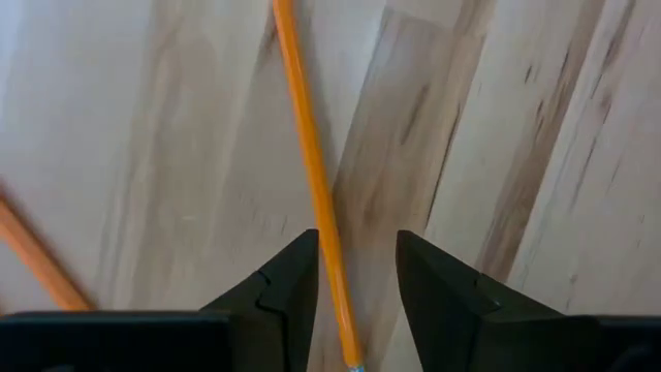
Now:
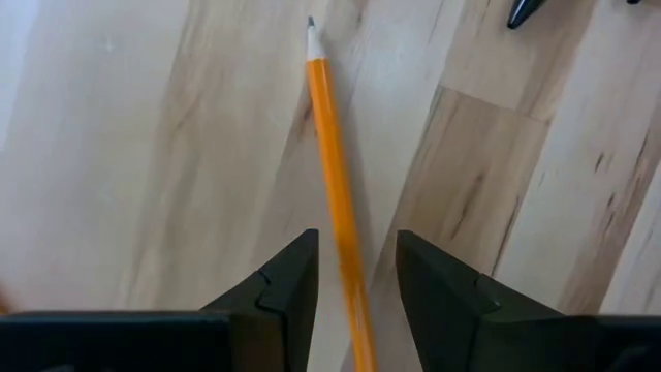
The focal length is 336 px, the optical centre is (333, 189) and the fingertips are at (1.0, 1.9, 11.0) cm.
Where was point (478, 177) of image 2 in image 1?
[424, 88]
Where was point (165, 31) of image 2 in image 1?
out of view
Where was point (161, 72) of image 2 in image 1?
out of view
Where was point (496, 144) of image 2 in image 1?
[438, 59]
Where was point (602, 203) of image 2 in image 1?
[532, 109]
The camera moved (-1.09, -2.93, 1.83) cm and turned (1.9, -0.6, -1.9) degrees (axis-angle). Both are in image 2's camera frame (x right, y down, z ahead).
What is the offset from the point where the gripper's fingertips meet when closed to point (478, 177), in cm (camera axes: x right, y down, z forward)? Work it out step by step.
Same point in image 1: (424, 88)
Lens distortion: small
Without the rotation = (424, 88) rotated by (-1.9, 0.6, 1.9) degrees = (430, 103)
Disparity in y = 103 − 177 = -74 px
Pixels from centre = 103 − 189 = -86 px
Depth = (focal length × move down − pixels from centre × move ahead) / disparity = (336 × (-2.93) − (-86) × 1.83) / (-74) = (-984.48 − (-157.38)) / (-74) = -827.1 / (-74) = 11.2 cm
Right of the camera = (x − centre x) × depth / focal length = (478 − 333) × 11.2 / 336 = 4.8 cm
Down from the camera = (y − centre y) × depth / focal length = (177 − 189) × 11.2 / 336 = -0.4 cm
Offset = (right, down, depth) − fingertips = (4.8, -0.4, 11.2) − (1.0, 1.9, 11.0) = (3.8, -2.3, 0.2) cm
Would the fingertips close on that exact spot? no
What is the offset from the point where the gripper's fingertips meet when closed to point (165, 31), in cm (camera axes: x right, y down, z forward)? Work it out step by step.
Same point in image 1: out of view, so can't triangulate
Depth ≈ 10.3 cm
Right of the camera = (x − centre x) × depth / focal length = (165 − 333) × 10.3 / 336 = -5.2 cm
Down from the camera = (y − centre y) × depth / focal length = (31 − 189) × 10.3 / 336 = -4.8 cm
Offset = (right, down, depth) − fingertips = (-5.2, -4.8, 10.3) − (1.0, 1.9, 11.0) = (-6.2, -6.7, -0.7) cm
Would the fingertips close on that exact spot? no
